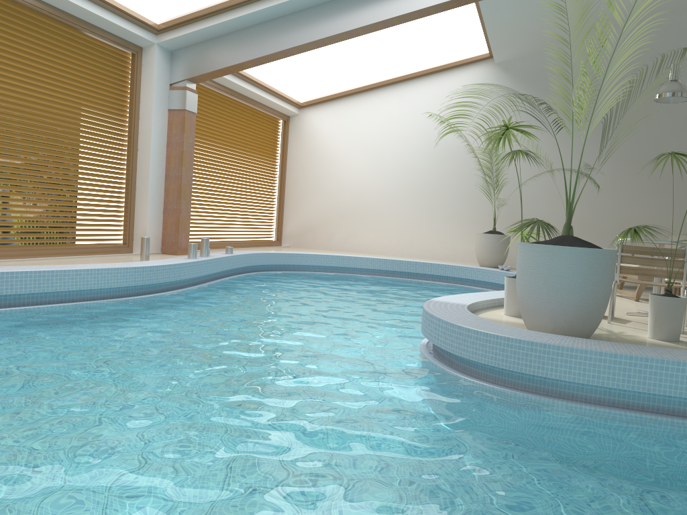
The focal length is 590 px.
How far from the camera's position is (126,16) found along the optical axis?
25.8ft

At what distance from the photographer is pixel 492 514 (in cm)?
205

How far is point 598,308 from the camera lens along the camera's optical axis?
3.95 m

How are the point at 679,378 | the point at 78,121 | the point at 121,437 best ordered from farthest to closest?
1. the point at 78,121
2. the point at 679,378
3. the point at 121,437

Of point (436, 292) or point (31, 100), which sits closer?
point (31, 100)

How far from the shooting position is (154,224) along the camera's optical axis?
8915 millimetres

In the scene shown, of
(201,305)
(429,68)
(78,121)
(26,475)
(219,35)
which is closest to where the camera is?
(26,475)

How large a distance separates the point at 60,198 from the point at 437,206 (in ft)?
24.9

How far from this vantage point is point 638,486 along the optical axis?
93.1 inches

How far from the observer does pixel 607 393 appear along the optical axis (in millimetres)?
3472

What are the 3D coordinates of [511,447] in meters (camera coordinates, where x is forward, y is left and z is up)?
(2.69, -0.76, -0.86)

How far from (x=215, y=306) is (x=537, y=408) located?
3.69 meters

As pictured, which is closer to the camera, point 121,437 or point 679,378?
point 121,437

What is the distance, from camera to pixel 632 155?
11516 mm

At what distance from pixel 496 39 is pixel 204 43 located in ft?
17.4

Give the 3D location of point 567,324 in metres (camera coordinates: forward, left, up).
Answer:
(3.96, -1.49, -0.45)

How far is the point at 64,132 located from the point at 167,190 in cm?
174

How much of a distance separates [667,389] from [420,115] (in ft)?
33.5

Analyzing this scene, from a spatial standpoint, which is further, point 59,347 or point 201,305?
point 201,305

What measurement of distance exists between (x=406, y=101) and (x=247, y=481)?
38.1ft

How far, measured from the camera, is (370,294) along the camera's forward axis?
798 cm

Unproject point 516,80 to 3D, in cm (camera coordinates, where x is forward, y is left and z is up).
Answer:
(1213, -354, 360)

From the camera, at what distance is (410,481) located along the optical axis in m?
2.26
